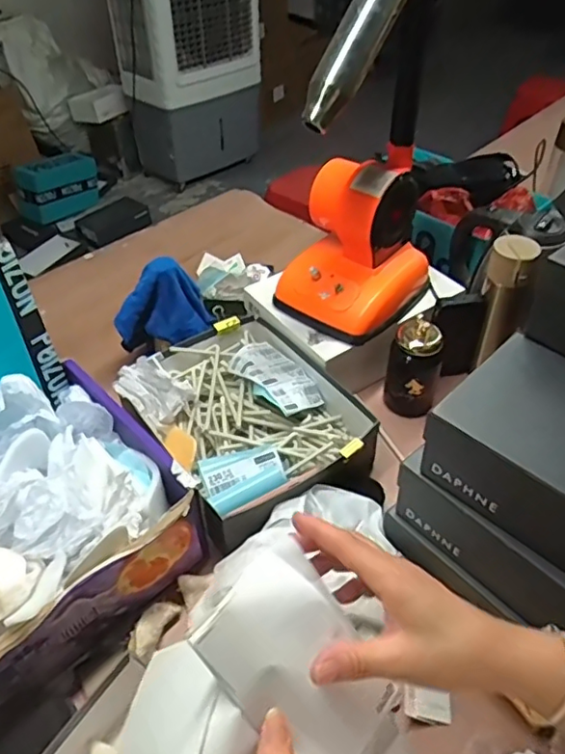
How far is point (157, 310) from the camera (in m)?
0.89
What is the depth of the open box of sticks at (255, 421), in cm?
84.6
